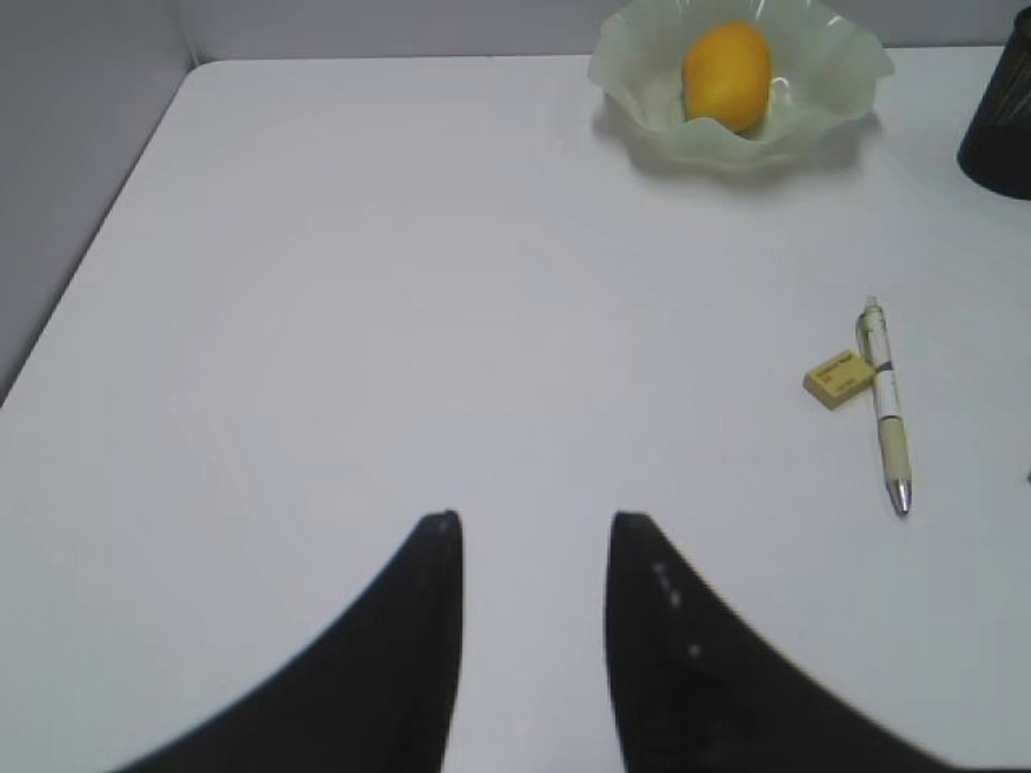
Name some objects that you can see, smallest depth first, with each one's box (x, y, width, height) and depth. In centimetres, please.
small yellow block: [804, 349, 71, 60]; 43.0 cm
beige pen: [857, 296, 55, 221]; 44.7 cm
black cylindrical container: [959, 6, 72, 194]; 53.3 cm
orange fruit: [681, 23, 91, 109]; 56.7 cm
pale green bowl: [588, 0, 306, 164]; 60.6 cm

